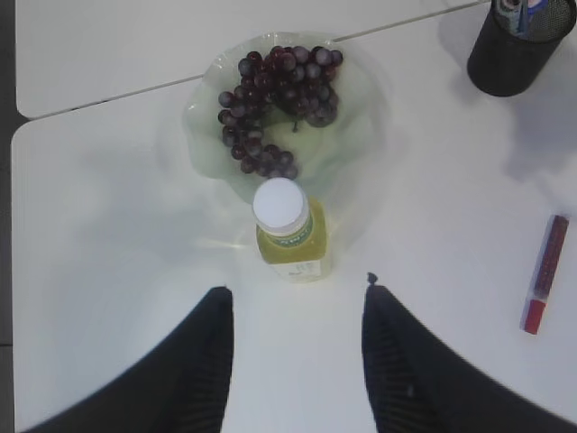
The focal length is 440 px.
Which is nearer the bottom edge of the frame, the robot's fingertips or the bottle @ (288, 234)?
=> The robot's fingertips are nearer the bottom of the frame than the bottle @ (288, 234).
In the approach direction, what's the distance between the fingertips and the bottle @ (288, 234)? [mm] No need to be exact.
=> Roughly 196 millimeters.
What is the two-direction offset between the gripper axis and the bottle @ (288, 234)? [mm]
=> The gripper should go 4 millimeters left and 67 millimeters down.
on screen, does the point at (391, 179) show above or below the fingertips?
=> In the camera image, the point at (391, 179) is above the fingertips.
